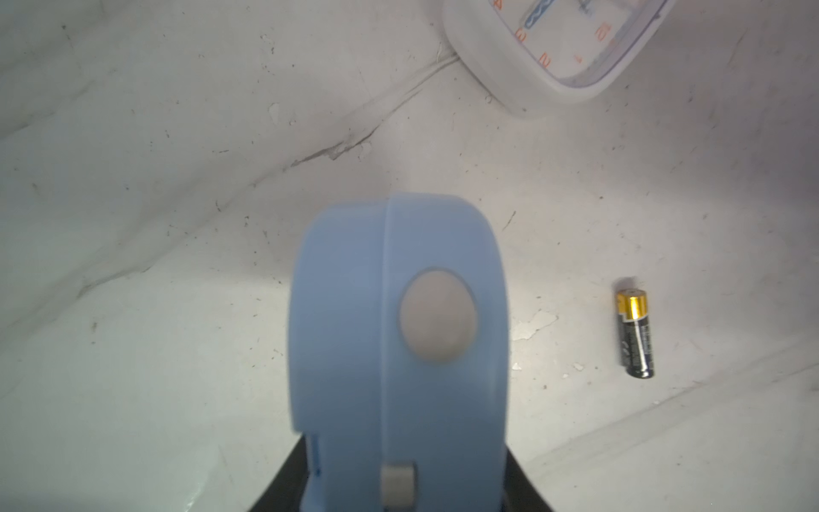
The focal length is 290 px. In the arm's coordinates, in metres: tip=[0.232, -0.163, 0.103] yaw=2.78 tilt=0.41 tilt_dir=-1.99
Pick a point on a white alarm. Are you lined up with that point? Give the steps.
White alarm: pixel (544, 52)
Spot straight below the gripper: (400, 331)
Gap right in the image ≈ 0.068 m
Gap up in the image ≈ 0.136 m
Image right, in the arm's axes = (cos(yaw), sin(yaw)) = (cos(2.78), sin(2.78)) = (-0.935, 0.354)
Image up, in the arm's axes = (-sin(yaw), cos(yaw)) = (-0.354, -0.935)
Move = gap right × image right + gap up × image up = 0.068 × (-0.935, 0.354) + 0.136 × (-0.354, -0.935) = (-0.112, -0.103) m
New position = tip + move = (0.232, -0.163) + (-0.112, -0.103) = (0.120, -0.266) m
Distance to move = √((-0.112)² + (-0.103)²) = 0.152 m
Lined up (within 0.02 m)? 0.152 ≥ 0.02, so no
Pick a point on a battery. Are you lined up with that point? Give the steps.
Battery: pixel (632, 301)
Spot straight below the gripper: (400, 331)
Gap right in the image ≈ 0.135 m
Gap up in the image ≈ 0.019 m
Image right, in the arm's axes = (cos(yaw), sin(yaw)) = (cos(2.78), sin(2.78)) = (-0.935, 0.354)
Image up, in the arm's axes = (-sin(yaw), cos(yaw)) = (-0.354, -0.935)
Move = gap right × image right + gap up × image up = 0.135 × (-0.935, 0.354) + 0.019 × (-0.354, -0.935) = (-0.133, 0.030) m
New position = tip + move = (0.232, -0.163) + (-0.133, 0.030) = (0.099, -0.133) m
Distance to move = √((-0.133)² + 0.030²) = 0.136 m
Lined up (within 0.02 m)? 0.136 ≥ 0.02, so no
